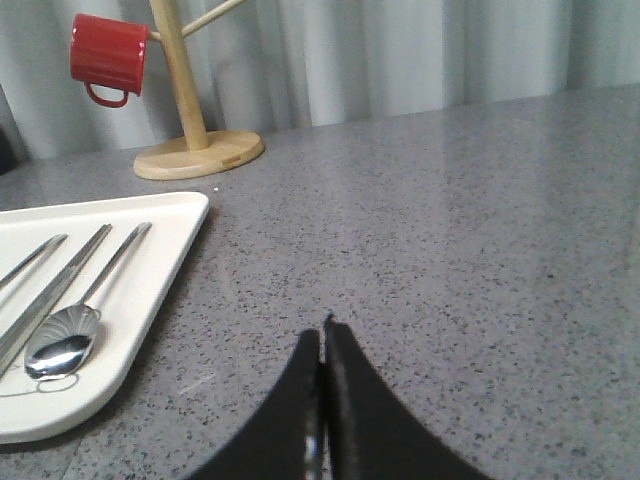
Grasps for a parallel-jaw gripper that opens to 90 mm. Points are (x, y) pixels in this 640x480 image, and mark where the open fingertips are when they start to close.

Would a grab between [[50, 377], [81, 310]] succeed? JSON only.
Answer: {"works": false, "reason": "slips"}

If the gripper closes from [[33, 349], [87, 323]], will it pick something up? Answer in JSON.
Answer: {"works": false, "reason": "too_narrow"}

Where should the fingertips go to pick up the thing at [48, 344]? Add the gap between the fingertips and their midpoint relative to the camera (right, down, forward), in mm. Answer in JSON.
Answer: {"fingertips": [[9, 355], [121, 330]], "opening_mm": 58, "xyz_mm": [-138, 63, 273]}

